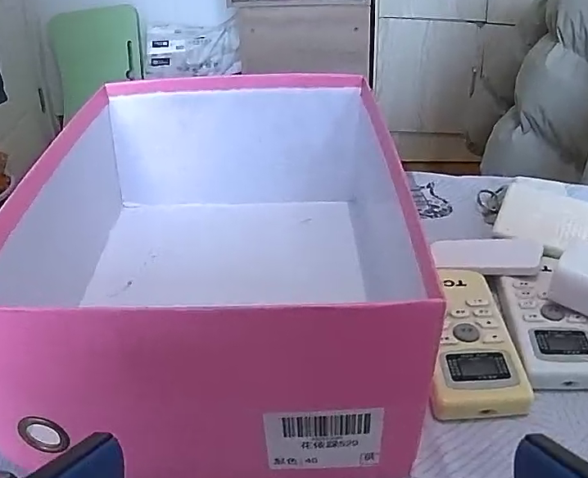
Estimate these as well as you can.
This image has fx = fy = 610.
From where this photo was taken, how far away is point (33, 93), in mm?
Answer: 2323 millimetres
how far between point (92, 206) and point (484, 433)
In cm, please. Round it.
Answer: 31 centimetres
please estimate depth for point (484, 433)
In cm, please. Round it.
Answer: 29 centimetres
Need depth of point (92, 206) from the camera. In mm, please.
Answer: 427 millimetres
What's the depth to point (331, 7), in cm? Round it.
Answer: 200 centimetres
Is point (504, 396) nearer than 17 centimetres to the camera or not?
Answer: No
